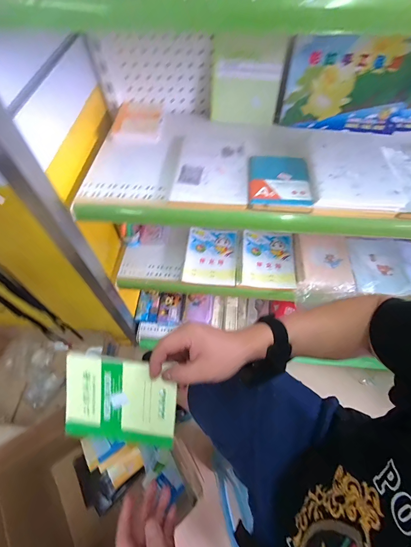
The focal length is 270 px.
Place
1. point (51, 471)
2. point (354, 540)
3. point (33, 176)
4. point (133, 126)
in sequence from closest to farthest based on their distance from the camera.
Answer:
point (354, 540), point (33, 176), point (133, 126), point (51, 471)

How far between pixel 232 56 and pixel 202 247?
17.28 inches

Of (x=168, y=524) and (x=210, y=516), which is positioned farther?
(x=210, y=516)

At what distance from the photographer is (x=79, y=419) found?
0.34 meters

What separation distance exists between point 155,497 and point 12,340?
96.2 centimetres

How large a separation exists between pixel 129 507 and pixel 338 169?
600mm

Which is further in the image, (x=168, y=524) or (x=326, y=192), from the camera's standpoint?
(x=326, y=192)

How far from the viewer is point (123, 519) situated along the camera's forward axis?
32.0 centimetres

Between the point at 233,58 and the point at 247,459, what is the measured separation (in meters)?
0.78

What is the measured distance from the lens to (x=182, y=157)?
558 millimetres

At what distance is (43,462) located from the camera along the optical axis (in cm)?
84.8

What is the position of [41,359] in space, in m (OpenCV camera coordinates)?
(-0.663, 0.345, 1.087)

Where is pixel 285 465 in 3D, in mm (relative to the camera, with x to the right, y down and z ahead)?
(122, 294, 411)

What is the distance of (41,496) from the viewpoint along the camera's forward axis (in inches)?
30.55

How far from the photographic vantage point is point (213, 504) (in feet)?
3.05

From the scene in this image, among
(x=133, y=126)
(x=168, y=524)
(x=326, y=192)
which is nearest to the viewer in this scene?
(x=168, y=524)

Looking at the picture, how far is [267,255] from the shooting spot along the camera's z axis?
0.76 meters

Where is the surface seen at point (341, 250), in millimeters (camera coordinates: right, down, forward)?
(369, -64, 729)

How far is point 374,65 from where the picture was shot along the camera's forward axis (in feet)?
1.76

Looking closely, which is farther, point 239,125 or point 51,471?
point 51,471

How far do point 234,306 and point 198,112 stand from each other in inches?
24.98

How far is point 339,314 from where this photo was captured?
39.0cm

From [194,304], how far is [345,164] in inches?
25.64
